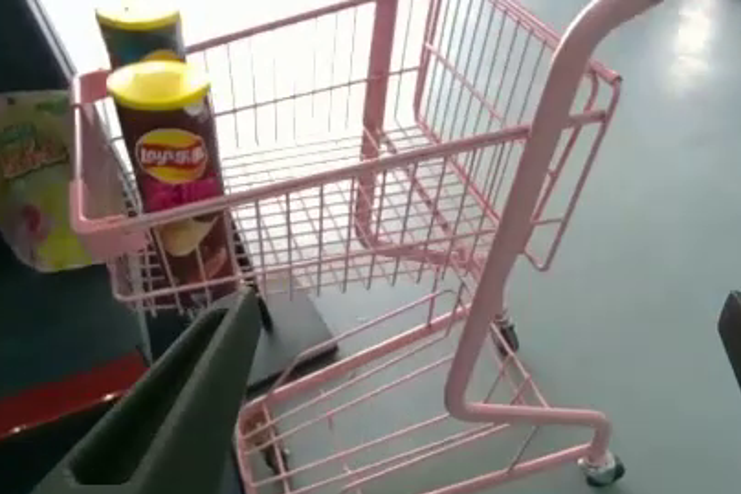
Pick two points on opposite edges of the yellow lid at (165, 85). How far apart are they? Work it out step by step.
Physical size ≈ 7.0 cm
Edges: (107, 85), (208, 85)
Size in pixels = 208 - 107 = 101 px
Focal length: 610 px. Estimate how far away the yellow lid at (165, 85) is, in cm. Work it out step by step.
Depth = focal length * physical size / size in pixels = 610 * 7.0 / 101 = 42.3 cm
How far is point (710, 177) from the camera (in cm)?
172.1
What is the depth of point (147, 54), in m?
0.531
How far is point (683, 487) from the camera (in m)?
1.116
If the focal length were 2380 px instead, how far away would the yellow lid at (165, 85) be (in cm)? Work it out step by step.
Depth = focal length * physical size / size in pixels = 2380 * 7.0 / 101 = 165.0 cm
